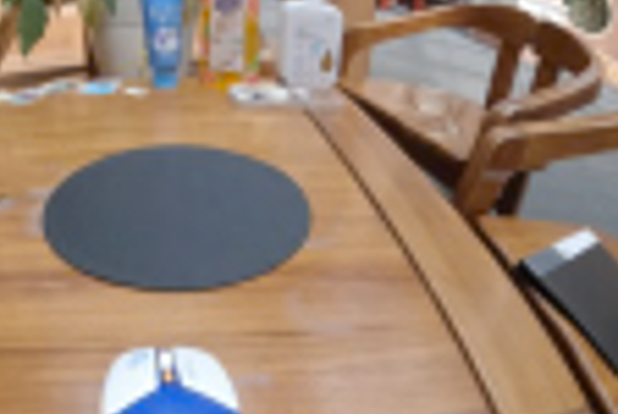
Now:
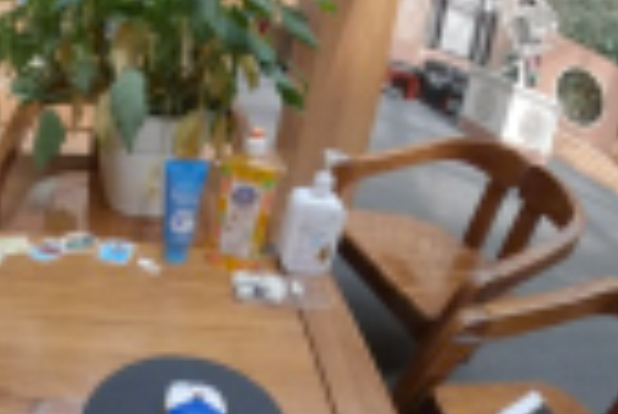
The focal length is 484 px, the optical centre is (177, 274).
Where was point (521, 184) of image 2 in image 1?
[535, 41]
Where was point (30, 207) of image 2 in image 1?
hidden
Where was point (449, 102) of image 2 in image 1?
hidden
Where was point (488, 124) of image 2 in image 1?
hidden
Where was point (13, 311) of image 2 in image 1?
out of view
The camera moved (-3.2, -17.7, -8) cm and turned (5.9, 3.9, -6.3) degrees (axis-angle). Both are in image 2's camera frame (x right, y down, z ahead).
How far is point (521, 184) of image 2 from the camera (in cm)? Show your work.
In image 1: (535, 41)
Lens distortion: too large to triangulate
Estimated depth ≈ 118.3 cm
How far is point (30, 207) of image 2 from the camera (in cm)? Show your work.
In image 1: hidden, so can't triangulate
Estimated depth ≈ 125.3 cm
